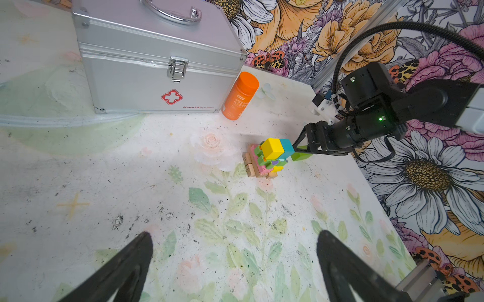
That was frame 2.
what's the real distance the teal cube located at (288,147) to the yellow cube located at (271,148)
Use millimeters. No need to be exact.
~45 mm
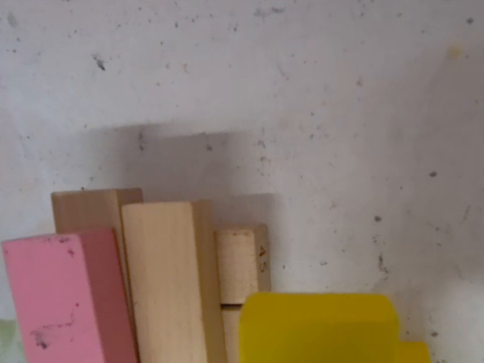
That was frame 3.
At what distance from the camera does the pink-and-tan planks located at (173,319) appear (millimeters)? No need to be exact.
~133 mm
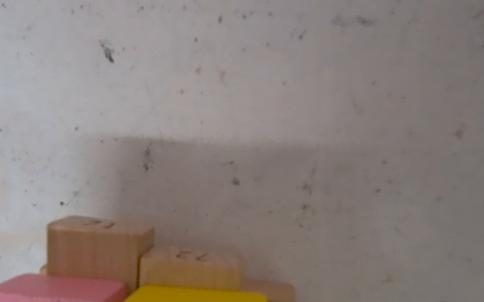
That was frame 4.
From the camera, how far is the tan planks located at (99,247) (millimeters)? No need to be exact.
~96 mm
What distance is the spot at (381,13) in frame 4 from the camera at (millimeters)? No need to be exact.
~119 mm
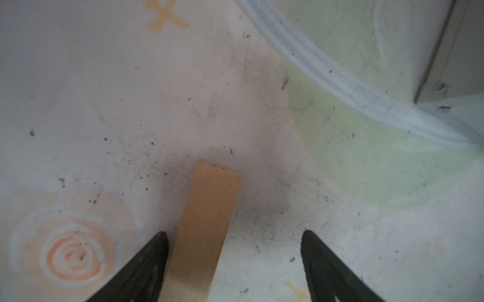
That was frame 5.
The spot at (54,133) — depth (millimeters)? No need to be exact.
~87 mm
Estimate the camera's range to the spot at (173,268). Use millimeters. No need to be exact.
~86 mm
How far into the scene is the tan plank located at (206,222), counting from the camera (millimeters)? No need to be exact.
~88 mm
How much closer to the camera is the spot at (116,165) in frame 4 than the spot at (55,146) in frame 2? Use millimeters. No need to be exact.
131 mm
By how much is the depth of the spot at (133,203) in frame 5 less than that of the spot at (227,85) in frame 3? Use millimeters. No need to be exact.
60 mm
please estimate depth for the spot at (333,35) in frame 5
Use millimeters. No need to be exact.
~113 mm
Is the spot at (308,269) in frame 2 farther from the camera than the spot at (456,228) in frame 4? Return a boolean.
true
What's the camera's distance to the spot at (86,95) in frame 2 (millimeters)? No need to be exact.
~315 mm
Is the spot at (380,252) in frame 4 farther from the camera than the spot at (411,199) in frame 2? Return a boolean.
false
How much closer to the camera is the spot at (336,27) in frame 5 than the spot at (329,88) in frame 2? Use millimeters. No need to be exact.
707 mm
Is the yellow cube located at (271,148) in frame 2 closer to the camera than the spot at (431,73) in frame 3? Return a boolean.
false
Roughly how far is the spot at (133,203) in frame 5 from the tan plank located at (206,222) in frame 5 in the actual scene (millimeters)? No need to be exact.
~43 mm
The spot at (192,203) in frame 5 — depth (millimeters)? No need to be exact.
~87 mm
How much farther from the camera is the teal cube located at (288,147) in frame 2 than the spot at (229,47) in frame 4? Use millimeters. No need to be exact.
230 mm
